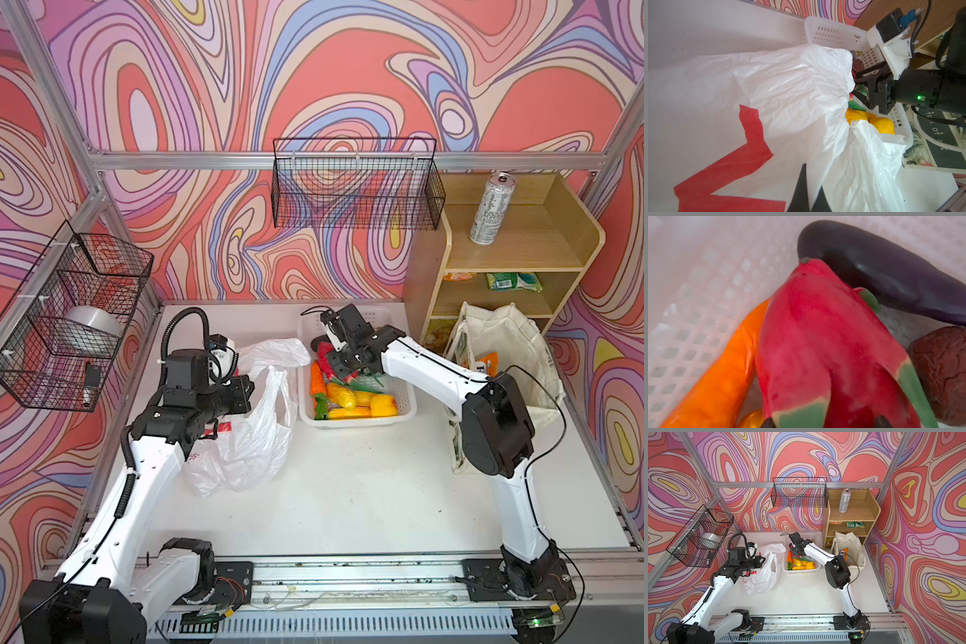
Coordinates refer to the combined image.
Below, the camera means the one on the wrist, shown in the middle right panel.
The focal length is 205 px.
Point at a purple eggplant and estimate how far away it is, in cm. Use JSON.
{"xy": [902, 277], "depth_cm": 14.5}
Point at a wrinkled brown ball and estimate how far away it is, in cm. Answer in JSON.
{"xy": [962, 375], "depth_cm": 13.5}
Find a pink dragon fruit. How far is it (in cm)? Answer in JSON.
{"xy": [816, 350], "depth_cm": 9.0}
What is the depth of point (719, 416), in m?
0.14
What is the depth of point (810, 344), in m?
0.09
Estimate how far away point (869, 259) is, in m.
0.14
